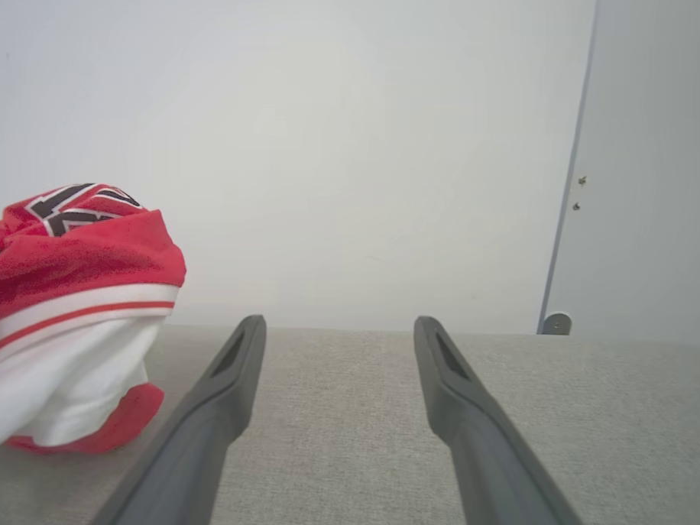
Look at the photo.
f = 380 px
The z-distance from the camera to the jersey seen at x=77, y=254 is 16.8 cm.
From the pale wall seen at x=336, y=140 to the point at x=203, y=201 it is 22.1 cm.
From the camera's viewpoint, the farther of the pale wall seen at x=336, y=140 and the point at x=623, y=367 is the pale wall seen at x=336, y=140.
The direct distance between the point at x=142, y=498 and the jersey seen at x=77, y=254 works out to 15.2 cm.
In this image, the depth of the point at x=23, y=347 is roughly 15.5 cm.
Measured from the camera, the point at x=195, y=358 is 36.8 cm away.
The point at x=166, y=46 sits 51.7 cm from the camera.
The estimated depth of the point at x=203, y=201 from the camera is 57.5 cm.
